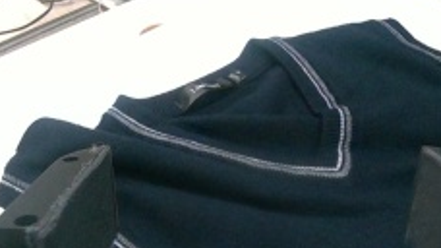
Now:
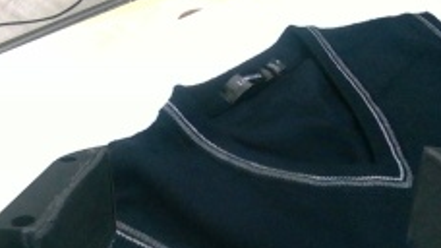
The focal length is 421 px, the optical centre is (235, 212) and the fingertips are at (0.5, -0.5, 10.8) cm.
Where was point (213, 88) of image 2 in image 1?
[172, 97]
